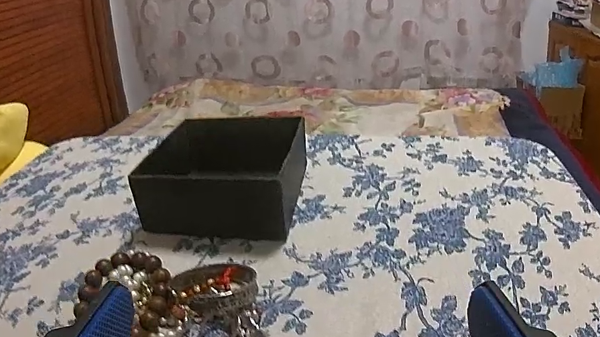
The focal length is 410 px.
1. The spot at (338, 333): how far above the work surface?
roughly 0 cm
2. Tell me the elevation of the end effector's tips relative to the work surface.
roughly 11 cm
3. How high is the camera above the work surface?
roughly 20 cm
